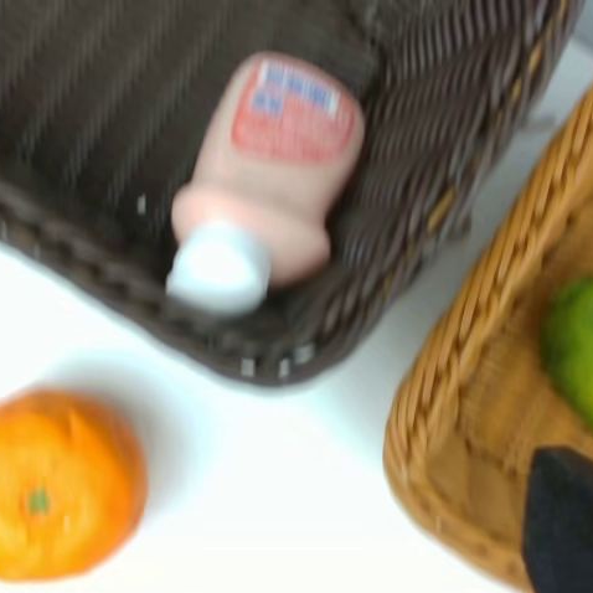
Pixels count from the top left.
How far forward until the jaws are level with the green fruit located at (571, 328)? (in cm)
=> Still 14.5 cm.
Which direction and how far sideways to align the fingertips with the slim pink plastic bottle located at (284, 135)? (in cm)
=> Just about 2.5 cm right.
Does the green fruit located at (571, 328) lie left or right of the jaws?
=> My answer: right.
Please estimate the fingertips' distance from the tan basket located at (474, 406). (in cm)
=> Around 20.5 cm to the tan basket located at (474, 406).
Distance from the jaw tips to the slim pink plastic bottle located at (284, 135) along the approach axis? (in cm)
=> Approx. 17.0 cm.
